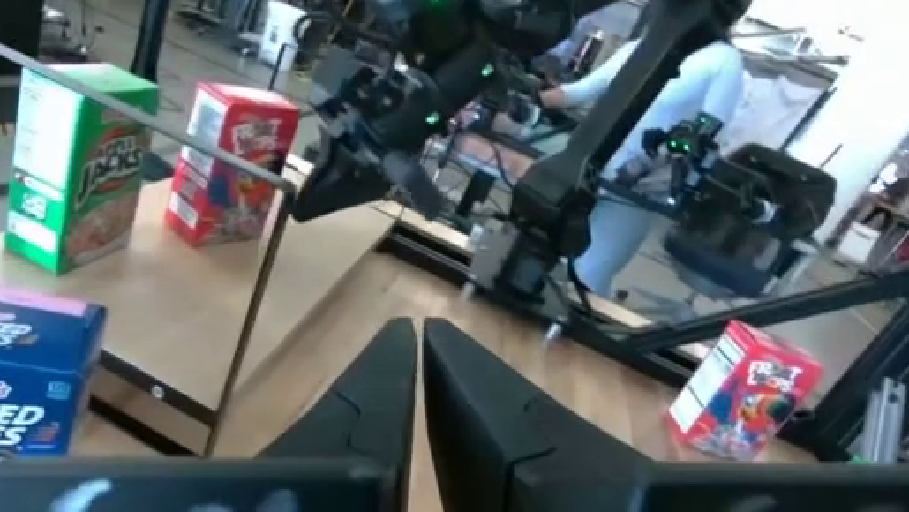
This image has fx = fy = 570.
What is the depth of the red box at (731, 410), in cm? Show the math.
Actual span ≈ 12.5 cm
Edge pixels: (703, 451), (781, 341)
Span in the image = √((781 - 703)² + (451 - 341)²) = 135 px
Distance from the camera = focal length · actual span / span in the image = 570 · 12.5 / 135 = 52.8 cm
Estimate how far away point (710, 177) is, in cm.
153.3
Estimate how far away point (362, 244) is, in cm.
58.3
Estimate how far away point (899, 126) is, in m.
3.538
